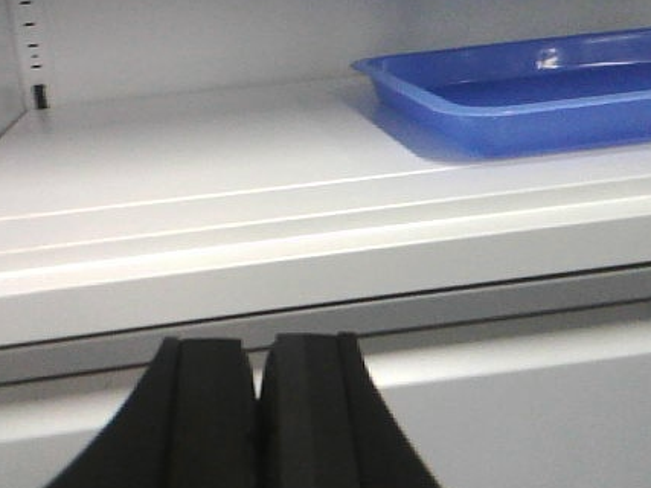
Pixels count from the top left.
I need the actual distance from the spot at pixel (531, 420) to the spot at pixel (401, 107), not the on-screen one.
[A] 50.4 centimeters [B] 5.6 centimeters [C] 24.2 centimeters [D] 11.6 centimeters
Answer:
[C] 24.2 centimeters
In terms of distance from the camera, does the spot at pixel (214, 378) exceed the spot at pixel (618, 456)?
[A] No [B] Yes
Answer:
[A] No
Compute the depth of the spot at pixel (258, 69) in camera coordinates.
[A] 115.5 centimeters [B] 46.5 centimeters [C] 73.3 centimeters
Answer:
[C] 73.3 centimeters
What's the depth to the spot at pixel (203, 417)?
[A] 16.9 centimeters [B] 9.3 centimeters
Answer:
[B] 9.3 centimeters
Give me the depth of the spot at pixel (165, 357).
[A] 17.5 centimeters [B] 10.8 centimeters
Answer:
[B] 10.8 centimeters
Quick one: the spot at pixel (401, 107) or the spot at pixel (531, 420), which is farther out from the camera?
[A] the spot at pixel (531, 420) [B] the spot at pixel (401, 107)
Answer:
[B] the spot at pixel (401, 107)
